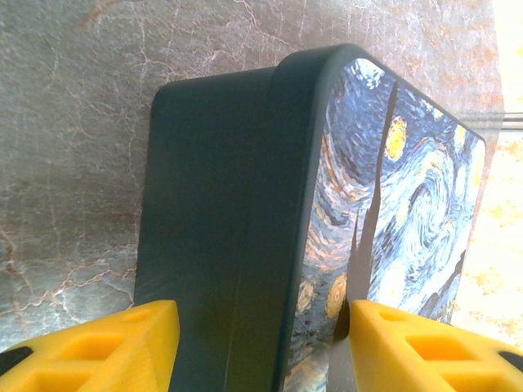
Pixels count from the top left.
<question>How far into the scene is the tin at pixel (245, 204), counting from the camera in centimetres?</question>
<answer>I'd estimate 7.8 cm.</answer>
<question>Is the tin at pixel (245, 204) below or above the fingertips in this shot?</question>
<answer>In the shot, the tin at pixel (245, 204) is above the fingertips.</answer>
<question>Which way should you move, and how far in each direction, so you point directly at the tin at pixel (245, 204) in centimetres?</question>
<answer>Slide 0.4 cm left and 3.6 cm up.</answer>
